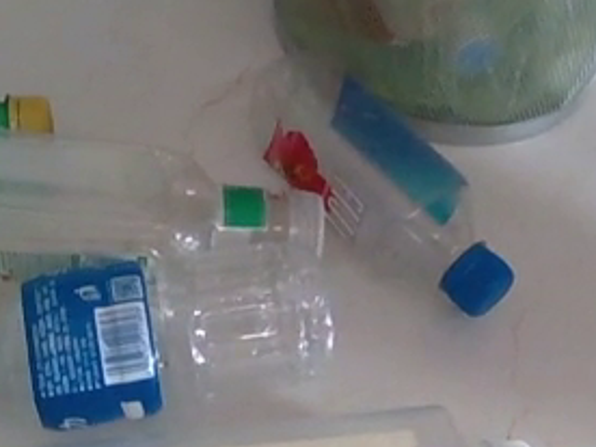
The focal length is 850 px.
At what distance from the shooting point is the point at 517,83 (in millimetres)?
453

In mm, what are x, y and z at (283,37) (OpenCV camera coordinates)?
(-7, -109, 511)

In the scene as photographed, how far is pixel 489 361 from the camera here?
15.83 inches

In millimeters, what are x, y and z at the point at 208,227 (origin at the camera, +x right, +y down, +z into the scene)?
(-39, 2, 386)

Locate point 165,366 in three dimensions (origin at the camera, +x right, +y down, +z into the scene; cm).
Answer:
(-5.1, 5.5, 33.5)

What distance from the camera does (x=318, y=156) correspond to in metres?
0.467

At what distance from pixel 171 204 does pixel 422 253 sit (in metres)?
0.132

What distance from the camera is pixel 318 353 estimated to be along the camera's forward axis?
35.0cm

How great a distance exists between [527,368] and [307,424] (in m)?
0.129

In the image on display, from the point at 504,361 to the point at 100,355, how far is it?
0.190m

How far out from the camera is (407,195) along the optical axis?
1.424 ft

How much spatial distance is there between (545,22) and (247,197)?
0.172 metres

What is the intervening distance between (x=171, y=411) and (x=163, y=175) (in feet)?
0.343

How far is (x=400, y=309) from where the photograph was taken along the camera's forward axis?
16.38 inches

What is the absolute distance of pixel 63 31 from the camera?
1.689 feet

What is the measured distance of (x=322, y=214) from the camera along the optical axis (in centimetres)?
40.7

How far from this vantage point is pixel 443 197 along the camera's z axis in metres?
0.418

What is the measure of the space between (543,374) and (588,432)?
3.5cm
